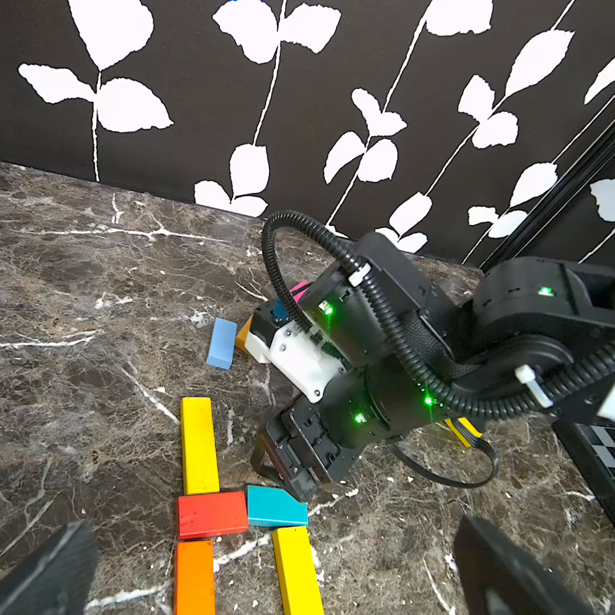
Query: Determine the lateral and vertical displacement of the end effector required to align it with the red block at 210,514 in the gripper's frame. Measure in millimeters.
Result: Left 51 mm, then down 194 mm
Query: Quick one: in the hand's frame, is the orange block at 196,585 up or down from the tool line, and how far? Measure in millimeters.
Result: Down 208 mm
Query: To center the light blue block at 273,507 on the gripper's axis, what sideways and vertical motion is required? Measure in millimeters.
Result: Right 4 mm, then down 209 mm
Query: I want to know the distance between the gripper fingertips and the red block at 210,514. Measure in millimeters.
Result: 253 mm
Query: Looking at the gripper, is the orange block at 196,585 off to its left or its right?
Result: Left
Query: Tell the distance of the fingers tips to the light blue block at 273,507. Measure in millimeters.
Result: 271 mm
